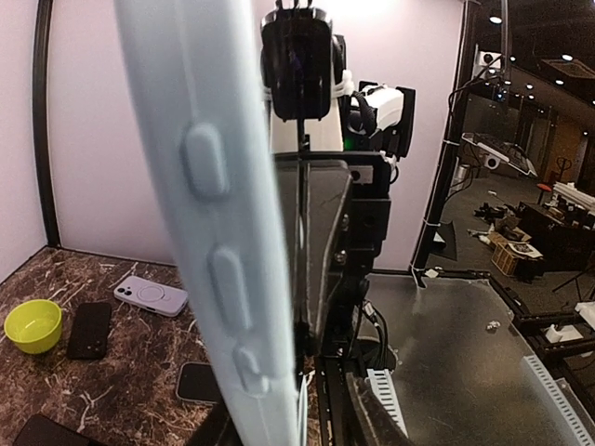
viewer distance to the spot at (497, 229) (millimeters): 2980
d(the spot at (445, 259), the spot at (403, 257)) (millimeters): 2113
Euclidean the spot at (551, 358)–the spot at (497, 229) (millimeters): 3020
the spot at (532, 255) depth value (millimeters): 2379
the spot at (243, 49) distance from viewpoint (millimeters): 37
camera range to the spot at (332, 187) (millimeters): 140
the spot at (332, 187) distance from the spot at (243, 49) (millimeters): 107
